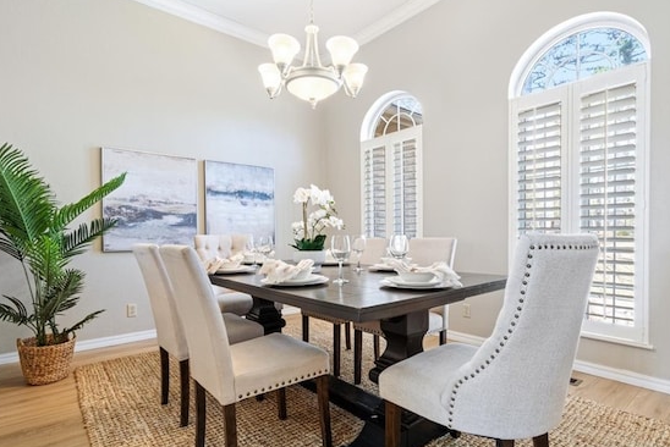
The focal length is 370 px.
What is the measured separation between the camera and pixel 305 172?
4.89 metres

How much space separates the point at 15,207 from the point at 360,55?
147 inches

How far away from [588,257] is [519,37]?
2.64 metres

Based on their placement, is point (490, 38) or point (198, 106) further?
point (198, 106)

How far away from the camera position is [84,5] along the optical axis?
332 centimetres

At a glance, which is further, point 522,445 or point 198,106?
point 198,106

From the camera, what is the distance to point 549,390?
1181 mm

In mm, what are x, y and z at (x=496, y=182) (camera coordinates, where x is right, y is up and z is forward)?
(1393, 351, 3210)

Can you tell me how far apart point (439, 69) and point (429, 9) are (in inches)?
25.1

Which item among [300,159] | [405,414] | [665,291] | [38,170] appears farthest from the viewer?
[300,159]

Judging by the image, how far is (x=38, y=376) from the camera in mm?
2507

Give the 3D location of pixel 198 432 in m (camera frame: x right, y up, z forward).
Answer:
(-0.61, -0.95, 1.67)

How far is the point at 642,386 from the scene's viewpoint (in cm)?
241

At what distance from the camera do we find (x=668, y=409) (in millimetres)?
2106

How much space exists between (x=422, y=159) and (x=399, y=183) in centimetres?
41

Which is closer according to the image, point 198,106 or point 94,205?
point 94,205

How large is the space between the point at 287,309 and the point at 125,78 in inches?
120

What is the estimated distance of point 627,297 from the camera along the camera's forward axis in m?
2.48

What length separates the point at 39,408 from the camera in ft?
7.22

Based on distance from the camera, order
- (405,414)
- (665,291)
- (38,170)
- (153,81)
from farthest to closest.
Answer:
1. (153,81)
2. (38,170)
3. (665,291)
4. (405,414)

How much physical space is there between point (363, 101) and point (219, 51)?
172 cm

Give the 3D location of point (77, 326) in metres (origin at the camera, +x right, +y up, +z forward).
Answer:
(-1.85, -0.75, 2.68)

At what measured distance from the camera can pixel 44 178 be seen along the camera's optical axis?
10.2ft
